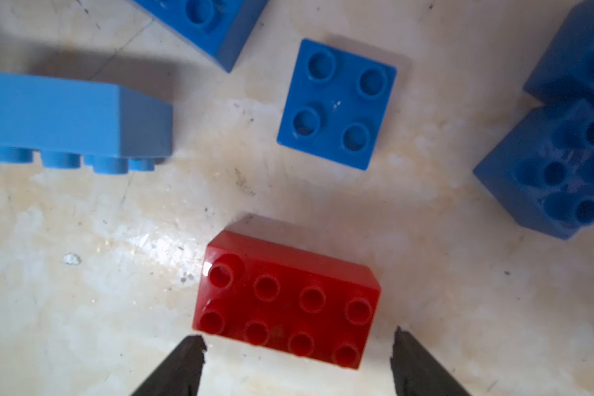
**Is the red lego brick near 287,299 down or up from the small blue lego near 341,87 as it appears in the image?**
Down.

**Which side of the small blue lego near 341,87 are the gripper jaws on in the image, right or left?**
Left.

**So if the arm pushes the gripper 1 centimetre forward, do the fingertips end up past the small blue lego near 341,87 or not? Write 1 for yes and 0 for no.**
0

